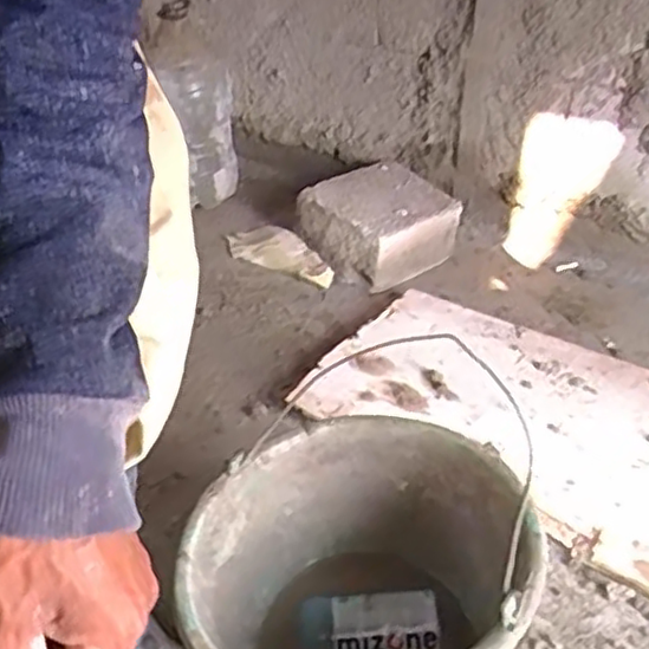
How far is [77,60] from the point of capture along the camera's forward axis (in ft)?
1.075

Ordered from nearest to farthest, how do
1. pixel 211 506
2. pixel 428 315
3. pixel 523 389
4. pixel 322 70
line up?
pixel 211 506, pixel 523 389, pixel 428 315, pixel 322 70

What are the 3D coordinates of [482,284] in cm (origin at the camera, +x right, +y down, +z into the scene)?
(23.2, -5.9, 115.5)

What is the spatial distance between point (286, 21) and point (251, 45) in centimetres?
8.5

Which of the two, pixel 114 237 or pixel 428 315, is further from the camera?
pixel 428 315

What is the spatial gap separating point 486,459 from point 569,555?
21.4cm

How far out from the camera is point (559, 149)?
1.159 m

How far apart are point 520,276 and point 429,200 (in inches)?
7.03

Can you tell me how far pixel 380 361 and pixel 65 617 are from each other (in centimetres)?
68.5

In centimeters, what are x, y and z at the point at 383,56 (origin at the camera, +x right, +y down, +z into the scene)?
(9.3, -42.2, 123.1)

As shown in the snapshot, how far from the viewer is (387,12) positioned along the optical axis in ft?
3.917

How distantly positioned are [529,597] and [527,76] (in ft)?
2.690

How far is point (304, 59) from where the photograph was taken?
1317 mm

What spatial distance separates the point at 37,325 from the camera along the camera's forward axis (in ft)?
1.023

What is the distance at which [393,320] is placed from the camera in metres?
1.071

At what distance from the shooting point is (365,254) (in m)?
1.128

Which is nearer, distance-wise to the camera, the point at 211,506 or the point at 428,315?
the point at 211,506

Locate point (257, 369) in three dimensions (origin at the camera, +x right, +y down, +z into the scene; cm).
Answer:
(-8.7, 5.8, 101.9)

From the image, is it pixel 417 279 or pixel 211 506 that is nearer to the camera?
pixel 211 506

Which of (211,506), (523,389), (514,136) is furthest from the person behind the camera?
(514,136)

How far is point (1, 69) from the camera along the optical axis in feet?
1.039

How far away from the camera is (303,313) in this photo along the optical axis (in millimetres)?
1113

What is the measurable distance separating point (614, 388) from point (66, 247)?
0.799 meters
